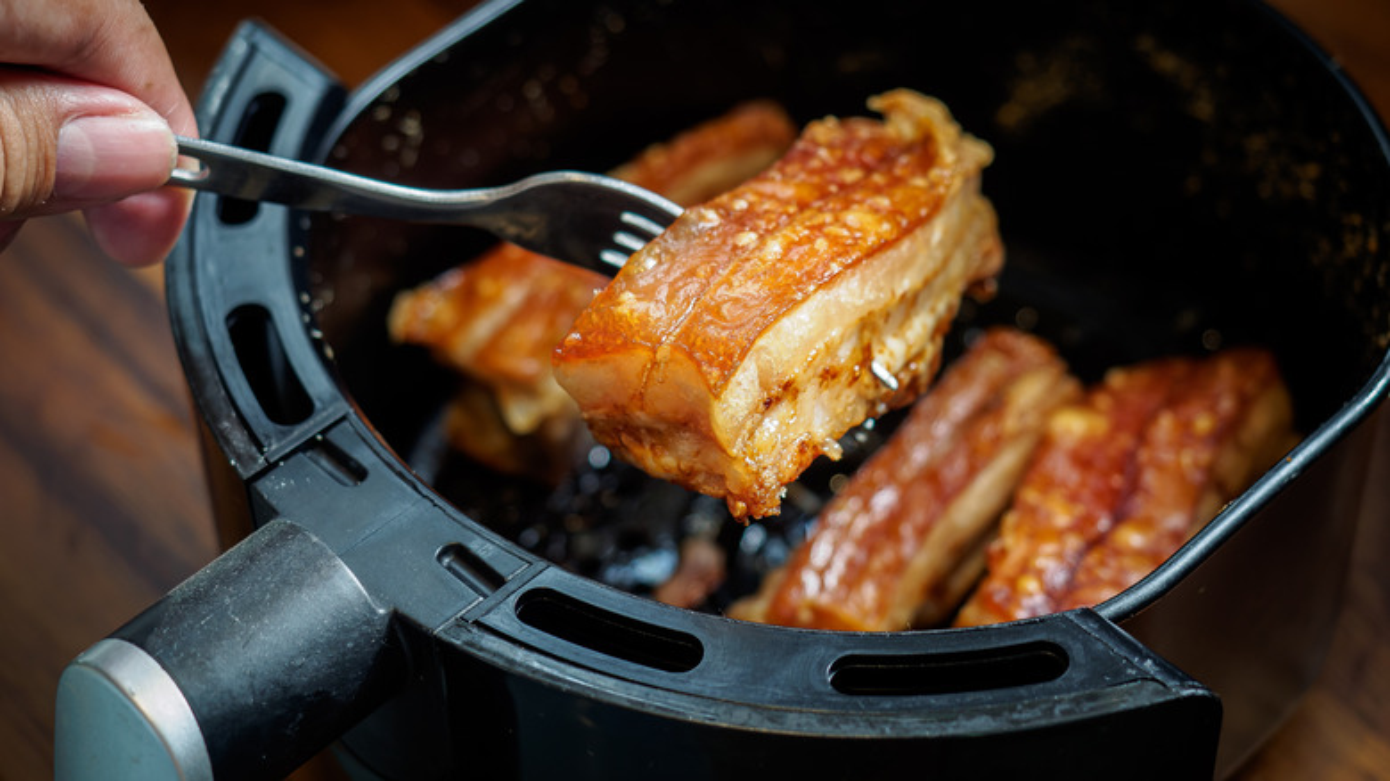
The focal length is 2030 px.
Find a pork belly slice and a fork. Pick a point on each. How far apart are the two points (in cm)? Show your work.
Pork belly slice: at (790, 307), depth ≈ 40.0 cm
Fork: at (503, 209), depth ≈ 42.8 cm
Offset across the image ≈ 6.3 cm
Depth offset = 42.8 - 40.0 = 2.8 cm
Straight-line distance = √(offset across the image² + depth offset²) = √(6.3² + 2.8²) = 6.9 cm
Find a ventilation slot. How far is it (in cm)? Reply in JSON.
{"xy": [948, 671], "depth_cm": 37.6}
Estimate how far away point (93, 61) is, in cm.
39.1
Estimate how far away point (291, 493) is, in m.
0.40
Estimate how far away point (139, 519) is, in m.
0.54
